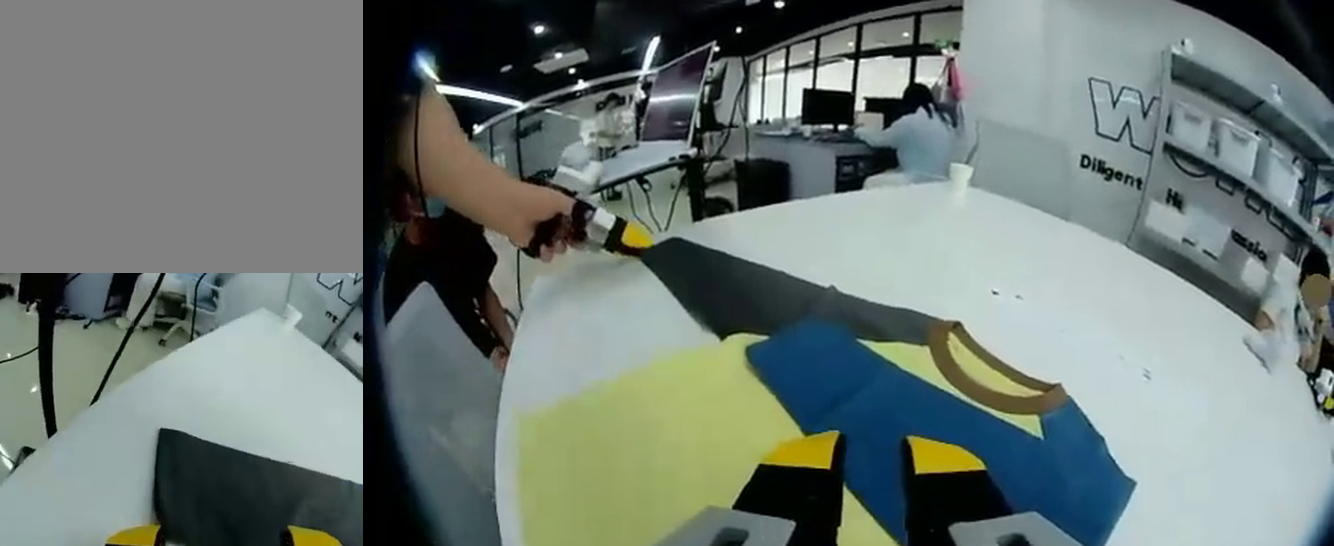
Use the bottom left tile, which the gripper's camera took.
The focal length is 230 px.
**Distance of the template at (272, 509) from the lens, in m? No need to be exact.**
0.16 m, roughly.

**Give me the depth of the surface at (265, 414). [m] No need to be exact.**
0.26 m or so.

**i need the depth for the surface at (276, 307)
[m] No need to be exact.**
The surface at (276, 307) sits about 2.13 m away.

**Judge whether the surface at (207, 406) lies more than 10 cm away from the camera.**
Yes.

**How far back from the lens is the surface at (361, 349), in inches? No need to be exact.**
Somewhere near 59 in.

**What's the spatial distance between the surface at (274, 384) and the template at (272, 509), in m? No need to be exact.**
Roughly 0.22 m in a straight line.

